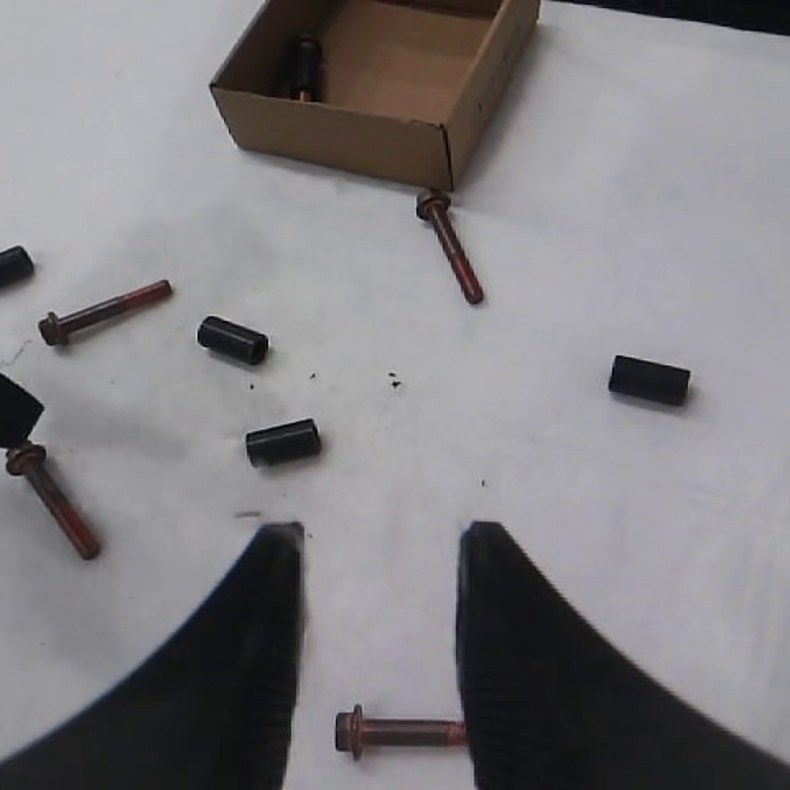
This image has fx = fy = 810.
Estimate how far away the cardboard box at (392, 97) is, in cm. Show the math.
Real size ≈ 17.3 cm
Edges: (213, 97), (502, 97)
Size in pixels = 502 − 213 = 289 px
Distance = focal length × real size / size in pixels = 810 × 17.3 / 289 = 48.5 cm
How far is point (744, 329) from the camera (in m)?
0.40
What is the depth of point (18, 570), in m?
0.40
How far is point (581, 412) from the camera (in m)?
0.39
